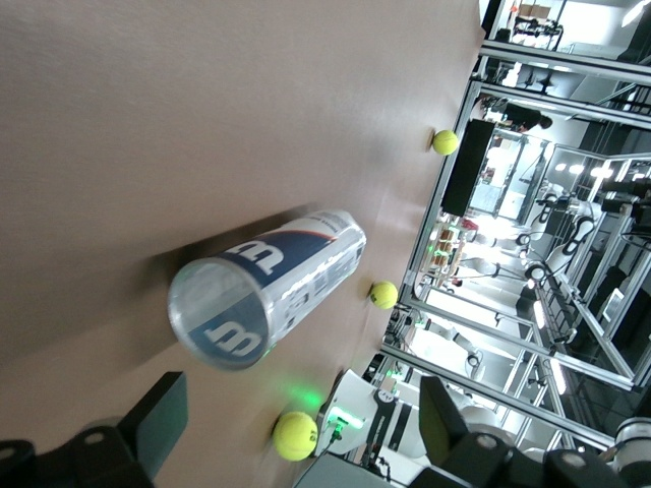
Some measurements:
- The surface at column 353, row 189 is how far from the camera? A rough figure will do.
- 22 inches
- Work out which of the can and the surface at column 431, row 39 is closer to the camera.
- The can
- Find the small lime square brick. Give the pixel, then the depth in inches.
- No small lime square brick in this image
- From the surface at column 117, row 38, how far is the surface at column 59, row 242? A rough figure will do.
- 4 inches
